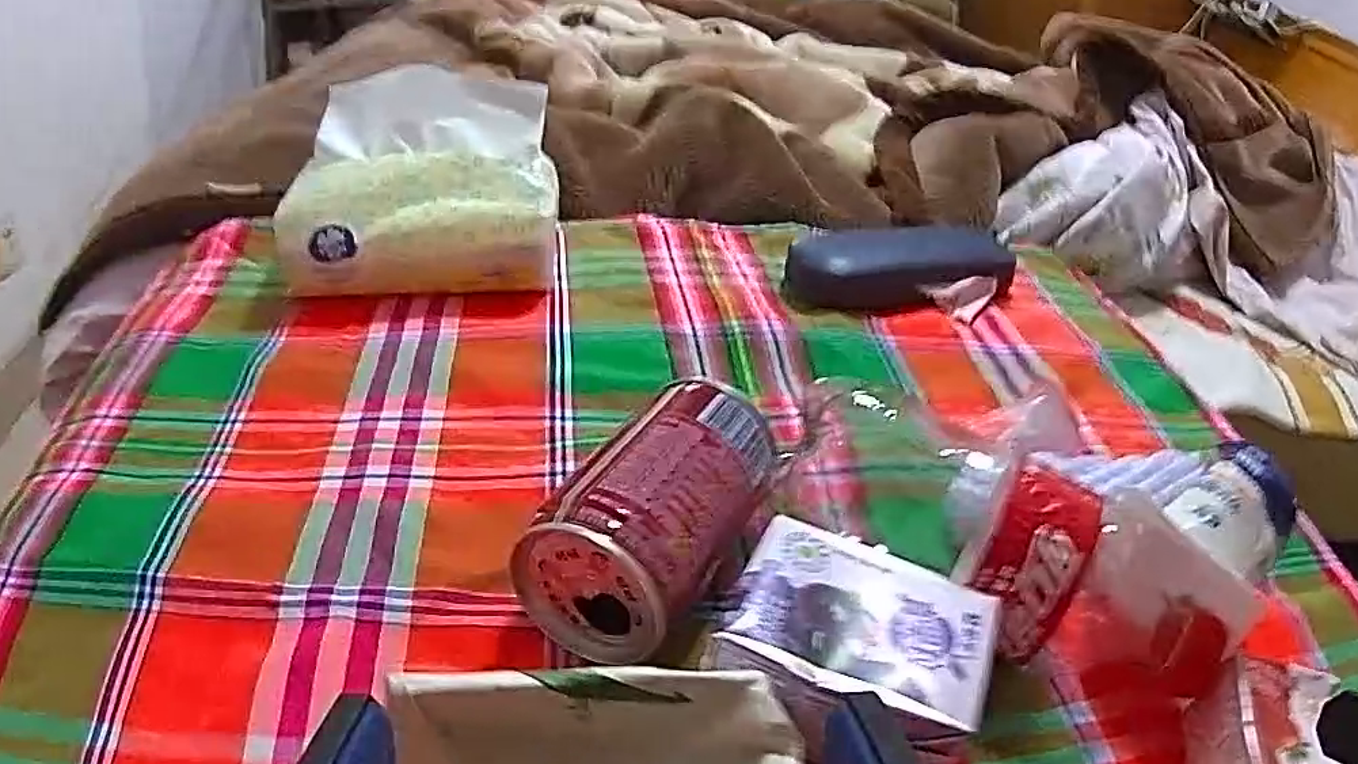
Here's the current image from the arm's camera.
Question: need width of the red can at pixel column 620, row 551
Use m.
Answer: approximately 0.044 meters

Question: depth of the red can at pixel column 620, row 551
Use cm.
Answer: approximately 20.5 centimeters

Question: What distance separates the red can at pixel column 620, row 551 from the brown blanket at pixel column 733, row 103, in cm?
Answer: approximately 52.1 centimeters

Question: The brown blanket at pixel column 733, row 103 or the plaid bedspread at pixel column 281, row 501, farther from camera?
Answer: the brown blanket

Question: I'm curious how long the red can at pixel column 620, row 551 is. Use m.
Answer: approximately 0.092 meters

